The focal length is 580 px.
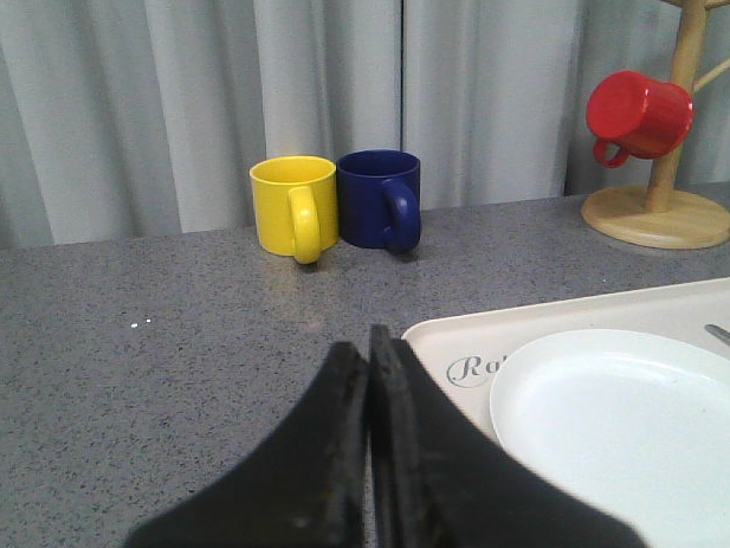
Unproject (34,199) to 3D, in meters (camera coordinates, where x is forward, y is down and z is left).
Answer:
(0.646, -0.083, 0.366)

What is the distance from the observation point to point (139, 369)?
1.460 ft

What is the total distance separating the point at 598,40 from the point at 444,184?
23.0cm

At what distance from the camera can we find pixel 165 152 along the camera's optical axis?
0.638m

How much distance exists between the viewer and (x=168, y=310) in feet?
1.691

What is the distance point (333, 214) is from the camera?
599 millimetres

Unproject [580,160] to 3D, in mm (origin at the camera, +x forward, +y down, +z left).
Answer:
(714, -141, -266)

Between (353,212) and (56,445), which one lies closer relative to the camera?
(56,445)

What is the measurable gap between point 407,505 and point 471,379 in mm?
352

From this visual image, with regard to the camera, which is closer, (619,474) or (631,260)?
(619,474)

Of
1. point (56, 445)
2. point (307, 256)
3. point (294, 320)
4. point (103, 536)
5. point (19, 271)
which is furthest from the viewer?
point (19, 271)

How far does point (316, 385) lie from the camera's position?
10.1cm

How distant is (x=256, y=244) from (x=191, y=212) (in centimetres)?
9.1

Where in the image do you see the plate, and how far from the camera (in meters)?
[631,417], 0.378 meters

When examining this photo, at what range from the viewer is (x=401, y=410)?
90 millimetres

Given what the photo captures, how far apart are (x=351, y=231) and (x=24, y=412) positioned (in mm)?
330

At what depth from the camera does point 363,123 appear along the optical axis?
2.097 ft

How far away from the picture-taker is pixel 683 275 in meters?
0.534
